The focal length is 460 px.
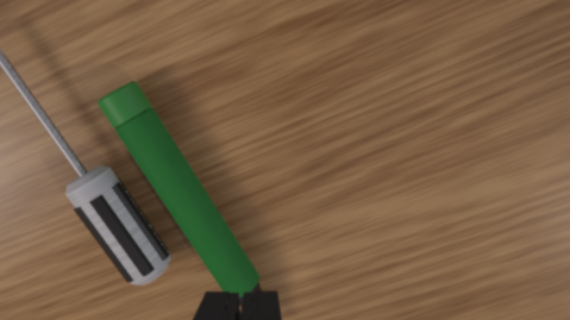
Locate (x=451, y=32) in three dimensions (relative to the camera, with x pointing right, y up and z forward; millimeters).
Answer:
(68, 52, 187)

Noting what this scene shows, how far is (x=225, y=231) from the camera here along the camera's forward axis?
0.203 meters

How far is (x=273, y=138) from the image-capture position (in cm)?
20.2

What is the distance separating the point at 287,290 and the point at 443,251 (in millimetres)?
78

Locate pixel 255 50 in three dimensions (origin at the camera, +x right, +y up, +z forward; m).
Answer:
(-0.013, 0.046, 0.191)

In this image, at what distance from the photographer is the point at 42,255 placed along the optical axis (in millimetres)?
223

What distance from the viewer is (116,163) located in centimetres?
20.8

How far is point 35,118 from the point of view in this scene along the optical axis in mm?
202

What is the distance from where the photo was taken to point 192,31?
0.621 ft

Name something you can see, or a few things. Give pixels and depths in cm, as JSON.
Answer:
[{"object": "screwdriver", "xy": [100, 200], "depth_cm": 19.0}, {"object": "marker", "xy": [179, 188], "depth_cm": 19.2}]

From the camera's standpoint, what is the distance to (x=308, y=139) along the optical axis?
7.96 inches

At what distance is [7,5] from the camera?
0.617 feet

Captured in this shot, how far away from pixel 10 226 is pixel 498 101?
0.761 feet
